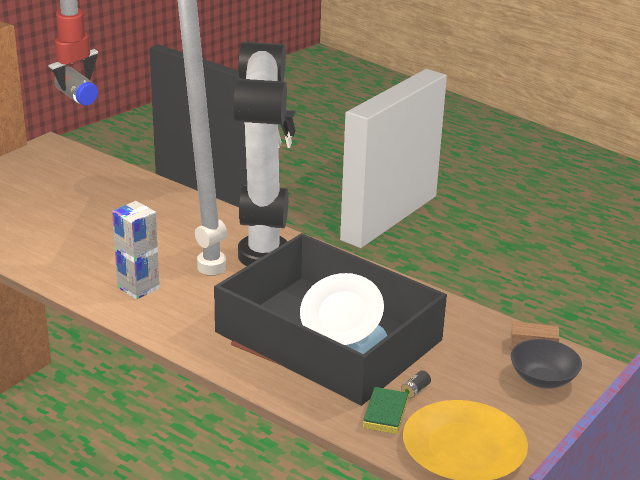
the battery at (416, 383) to the plate at (465, 440) dist:
0.17 metres
the sponge at (385, 410) depth estimate:
2.29 metres
camera-to-jar at (78, 87) distance:
2.87 metres
depth of the battery at (416, 383):
2.36 metres
the plate at (465, 440) depth estimate:
2.25 metres
lens-to-spot at pixel (410, 452) distance:
2.19 metres
depth of the spot at pixel (319, 371):
2.38 metres
the spot at pixel (527, 378) distance to camera:
2.37 metres
